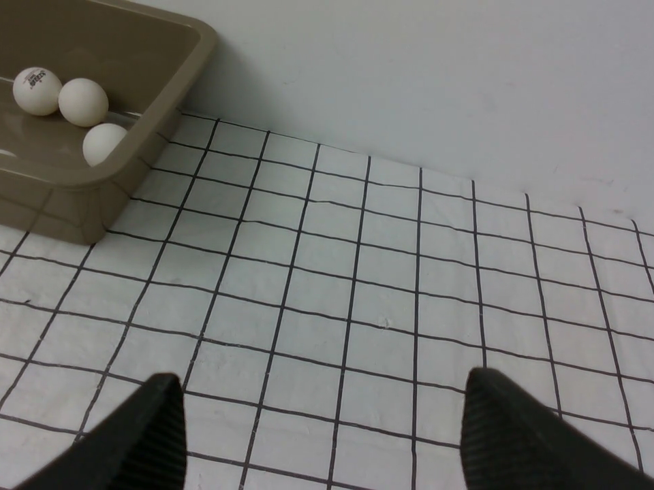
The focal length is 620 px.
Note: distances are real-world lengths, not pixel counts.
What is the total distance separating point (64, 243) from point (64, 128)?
0.453ft

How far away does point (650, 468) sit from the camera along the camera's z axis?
1.278 feet

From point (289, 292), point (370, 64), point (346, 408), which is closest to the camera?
point (346, 408)

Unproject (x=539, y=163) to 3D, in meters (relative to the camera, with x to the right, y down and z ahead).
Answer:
(0.184, -0.070, 0.545)

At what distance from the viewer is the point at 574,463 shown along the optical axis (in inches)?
3.27

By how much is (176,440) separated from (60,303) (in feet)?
1.088

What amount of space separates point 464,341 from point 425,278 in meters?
0.061

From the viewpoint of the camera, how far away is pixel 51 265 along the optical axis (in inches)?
16.70

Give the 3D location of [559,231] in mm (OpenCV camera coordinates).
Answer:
(199, -11, 537)

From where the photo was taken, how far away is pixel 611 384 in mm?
431

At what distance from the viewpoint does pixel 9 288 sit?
40.4 centimetres

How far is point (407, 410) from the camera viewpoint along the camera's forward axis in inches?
15.34

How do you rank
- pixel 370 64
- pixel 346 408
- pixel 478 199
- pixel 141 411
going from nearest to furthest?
pixel 141 411 → pixel 346 408 → pixel 370 64 → pixel 478 199

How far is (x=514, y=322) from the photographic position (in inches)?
17.96

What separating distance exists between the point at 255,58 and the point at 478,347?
30.0 cm

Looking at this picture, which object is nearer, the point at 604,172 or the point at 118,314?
the point at 118,314

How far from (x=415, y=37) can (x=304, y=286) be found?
21.4cm

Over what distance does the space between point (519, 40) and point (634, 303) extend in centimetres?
22.1

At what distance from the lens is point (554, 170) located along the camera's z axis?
54.7cm

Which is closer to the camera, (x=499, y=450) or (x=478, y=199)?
(x=499, y=450)

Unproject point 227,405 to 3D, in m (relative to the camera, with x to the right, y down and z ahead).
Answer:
(-0.061, 0.097, 0.371)

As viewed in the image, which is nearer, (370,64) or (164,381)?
(164,381)

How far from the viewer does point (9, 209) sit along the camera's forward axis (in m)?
0.418
